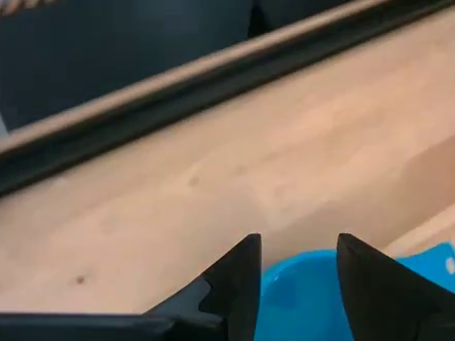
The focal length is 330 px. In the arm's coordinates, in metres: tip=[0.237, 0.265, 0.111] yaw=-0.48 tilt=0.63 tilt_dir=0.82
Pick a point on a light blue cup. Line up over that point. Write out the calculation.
Light blue cup: pixel (306, 307)
Where the gripper would land: (250, 261)
Error right in the picture ≈ 0.038 m
Error up in the picture ≈ -0.029 m
Picture right, in the arm's axes = (cos(yaw), sin(yaw)) = (cos(-0.48), sin(-0.48)) = (0.887, -0.462)
Picture up, in the arm's axes = (-sin(yaw), cos(yaw)) = (0.462, 0.887)
Move = error right × picture right + error up × picture up = 0.038 × (0.887, -0.462) + (-0.029) × (0.462, 0.887) = (0.020, -0.043) m
Goal = tip + move = (0.237, 0.265) + (0.020, -0.043) = (0.257, 0.222) m
Length of the move = √(0.020² + (-0.043)²) = 0.047 m
Already lined up (within 0.02 m)? 0.047 ≥ 0.02, so no
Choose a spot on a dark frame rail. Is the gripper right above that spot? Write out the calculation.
Dark frame rail: pixel (192, 87)
Where the gripper would land: (250, 261)
Error right in the picture ≈ -0.041 m
Error up in the picture ≈ 0.112 m
Picture right, in the arm's axes = (cos(yaw), sin(yaw)) = (cos(-0.48), sin(-0.48)) = (0.887, -0.462)
Picture up, in the arm's axes = (-sin(yaw), cos(yaw)) = (0.462, 0.887)
Move = error right × picture right + error up × picture up = -0.041 × (0.887, -0.462) + 0.112 × (0.462, 0.887) = (0.015, 0.118) m
Goal = tip + move = (0.237, 0.265) + (0.015, 0.118) = (0.252, 0.383) m
Length of the move = √(0.015² + 0.118²) = 0.119 m
Lined up (within 0.02 m)? 0.119 ≥ 0.02, so no
